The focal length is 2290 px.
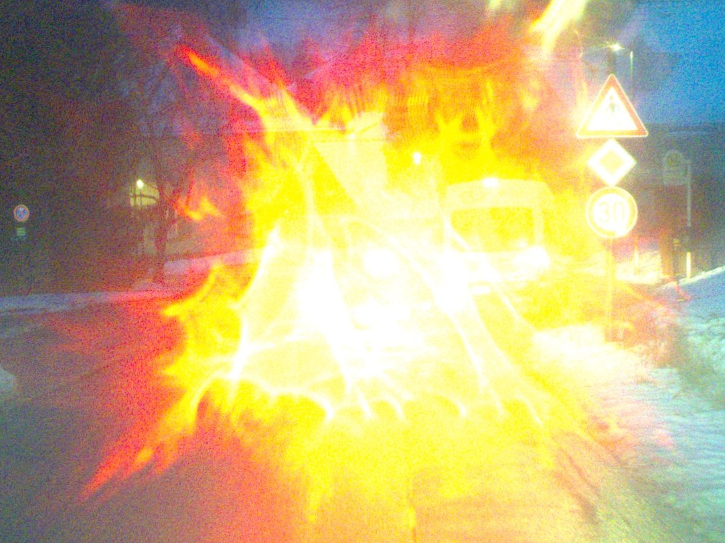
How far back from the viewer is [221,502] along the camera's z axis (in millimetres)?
13263

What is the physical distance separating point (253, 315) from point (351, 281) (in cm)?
99

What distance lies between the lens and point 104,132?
2895 inches

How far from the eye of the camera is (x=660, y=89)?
26.8 m

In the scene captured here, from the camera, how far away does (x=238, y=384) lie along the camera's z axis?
21814 millimetres

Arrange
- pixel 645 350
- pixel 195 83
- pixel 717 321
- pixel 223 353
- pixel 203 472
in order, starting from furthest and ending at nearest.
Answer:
pixel 195 83 > pixel 717 321 > pixel 645 350 > pixel 223 353 > pixel 203 472

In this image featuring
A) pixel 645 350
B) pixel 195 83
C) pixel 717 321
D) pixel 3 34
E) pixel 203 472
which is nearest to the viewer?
pixel 203 472

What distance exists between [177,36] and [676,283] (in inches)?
1387

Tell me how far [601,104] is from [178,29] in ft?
113

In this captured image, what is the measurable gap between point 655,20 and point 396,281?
6.46m

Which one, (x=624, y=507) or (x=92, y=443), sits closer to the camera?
(x=92, y=443)

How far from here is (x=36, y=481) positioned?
15.5 metres

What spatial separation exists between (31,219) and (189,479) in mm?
45196

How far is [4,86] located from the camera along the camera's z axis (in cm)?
3027

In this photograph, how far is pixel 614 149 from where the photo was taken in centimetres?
2681

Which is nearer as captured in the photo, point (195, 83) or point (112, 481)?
point (112, 481)

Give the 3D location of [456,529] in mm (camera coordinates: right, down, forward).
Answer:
(505, 1380, 12318)

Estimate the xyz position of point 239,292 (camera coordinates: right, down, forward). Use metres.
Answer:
(-1.17, 0.20, 21.78)

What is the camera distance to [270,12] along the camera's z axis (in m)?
63.3

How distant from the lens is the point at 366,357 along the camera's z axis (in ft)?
71.5

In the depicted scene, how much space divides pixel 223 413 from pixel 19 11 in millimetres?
11182

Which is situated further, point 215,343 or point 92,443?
point 215,343

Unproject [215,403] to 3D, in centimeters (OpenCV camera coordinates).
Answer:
(-138, 124, 2161)
